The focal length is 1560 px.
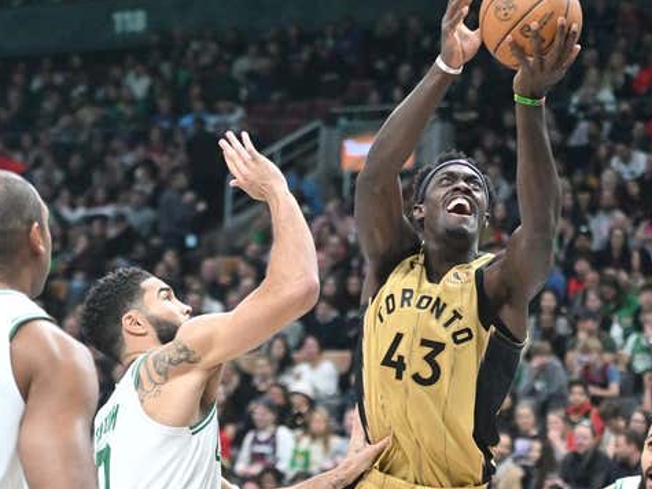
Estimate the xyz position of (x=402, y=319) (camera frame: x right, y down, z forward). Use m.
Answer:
(0.28, 0.27, 5.63)

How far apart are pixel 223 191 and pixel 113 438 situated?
1523cm

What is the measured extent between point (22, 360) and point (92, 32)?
21198mm

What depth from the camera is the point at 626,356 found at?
12.5 m

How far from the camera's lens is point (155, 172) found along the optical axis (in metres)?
20.0

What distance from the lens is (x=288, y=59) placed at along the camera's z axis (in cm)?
2145

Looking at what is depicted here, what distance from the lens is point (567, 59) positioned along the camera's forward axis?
17.2ft

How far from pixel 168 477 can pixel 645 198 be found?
428 inches

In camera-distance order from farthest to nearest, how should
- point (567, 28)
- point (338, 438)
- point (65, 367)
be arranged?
point (338, 438) > point (567, 28) > point (65, 367)

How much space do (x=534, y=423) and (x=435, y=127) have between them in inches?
253

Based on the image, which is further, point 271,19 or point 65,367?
point 271,19

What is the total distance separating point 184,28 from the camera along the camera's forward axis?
23577 millimetres

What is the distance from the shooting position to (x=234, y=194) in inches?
783

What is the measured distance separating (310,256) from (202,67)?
17.4m

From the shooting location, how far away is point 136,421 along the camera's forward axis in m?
4.85

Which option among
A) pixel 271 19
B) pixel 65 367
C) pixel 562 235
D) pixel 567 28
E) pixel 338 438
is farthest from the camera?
pixel 271 19

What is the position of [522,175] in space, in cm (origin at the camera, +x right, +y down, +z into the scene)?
(67, -24, 534)

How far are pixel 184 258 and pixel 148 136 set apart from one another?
349 cm

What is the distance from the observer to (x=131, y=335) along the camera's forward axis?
5.28 m

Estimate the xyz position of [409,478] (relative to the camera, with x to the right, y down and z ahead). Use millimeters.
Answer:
(301, 840, 5611)

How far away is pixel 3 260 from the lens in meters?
4.01

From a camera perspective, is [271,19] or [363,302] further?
[271,19]
